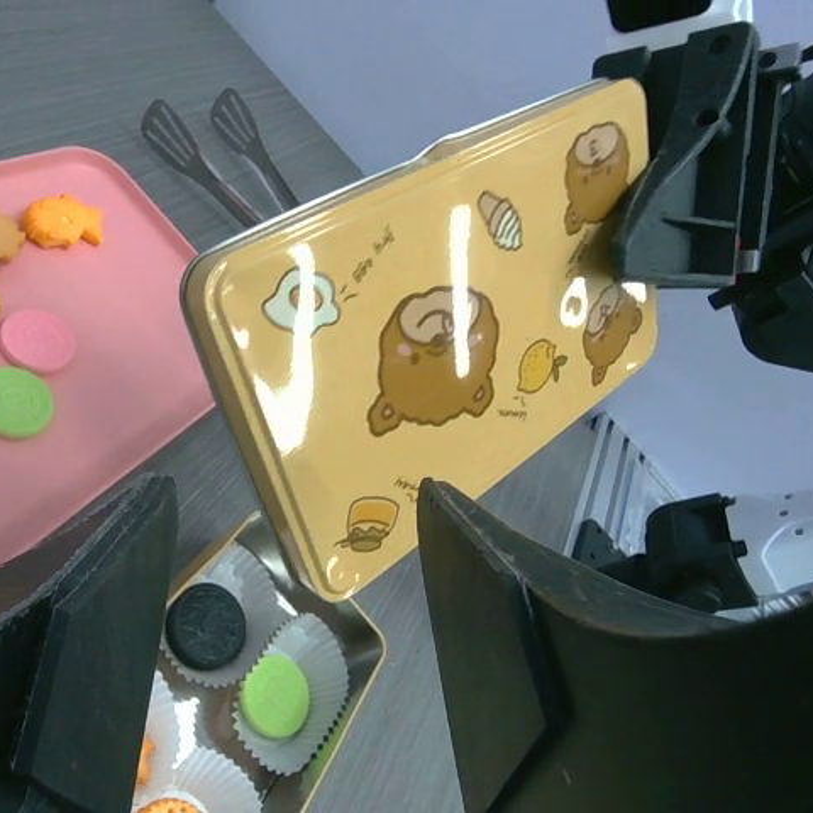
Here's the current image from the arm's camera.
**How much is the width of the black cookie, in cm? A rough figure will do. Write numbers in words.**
five centimetres

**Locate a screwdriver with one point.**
not in view

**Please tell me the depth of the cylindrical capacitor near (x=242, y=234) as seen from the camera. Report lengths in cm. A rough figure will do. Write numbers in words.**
cylindrical capacitor not visible

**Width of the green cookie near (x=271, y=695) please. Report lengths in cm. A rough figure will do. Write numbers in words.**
four centimetres

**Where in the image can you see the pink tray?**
(x=105, y=458)

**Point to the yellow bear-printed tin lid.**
(x=444, y=339)

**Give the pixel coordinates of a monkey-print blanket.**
not visible

